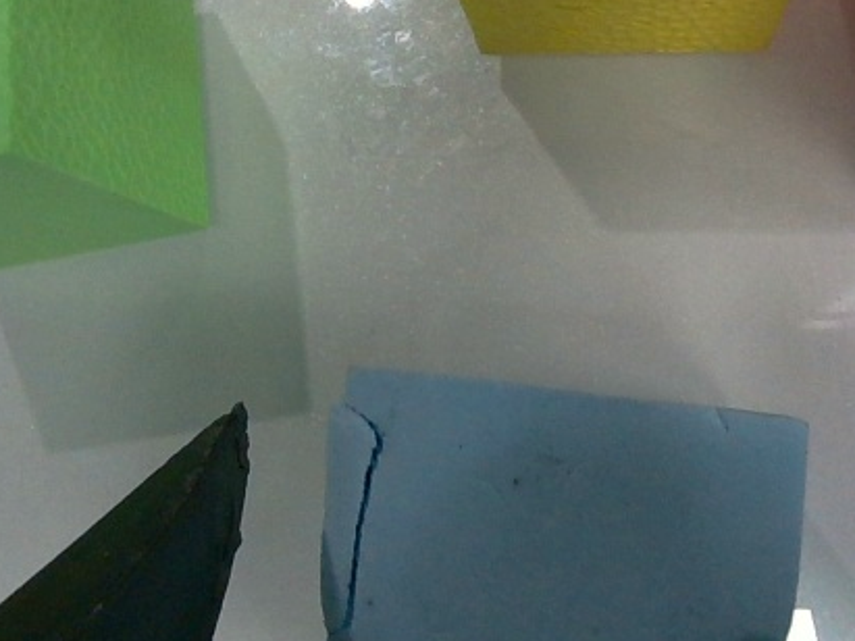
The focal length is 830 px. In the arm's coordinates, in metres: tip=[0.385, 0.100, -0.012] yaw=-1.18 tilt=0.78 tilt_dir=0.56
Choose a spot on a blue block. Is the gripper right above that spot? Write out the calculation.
Blue block: pixel (556, 548)
Going straight down, the gripper lands at: (557, 425)
Offset right in the picture ≈ -0.001 m
Offset up in the picture ≈ -0.015 m
Picture right, in the arm's axes = (cos(yaw), sin(yaw)) = (cos(-1.18), sin(-1.18)) = (0.381, -0.925)
Picture up, in the arm's axes = (-sin(yaw), cos(yaw)) = (0.925, 0.381)
Move = offset right · picture right + offset up · picture up = -0.001 · (0.381, -0.925) + (-0.015) · (0.925, 0.381) = (-0.014, -0.005) m
New position = tip + move = (0.385, 0.100) + (-0.014, -0.005) = (0.371, 0.095) m
Length of the move = √((-0.014)² + (-0.005)²) = 0.015 m
Lined up (within 0.02 m)? 0.015 < 0.02, so yes
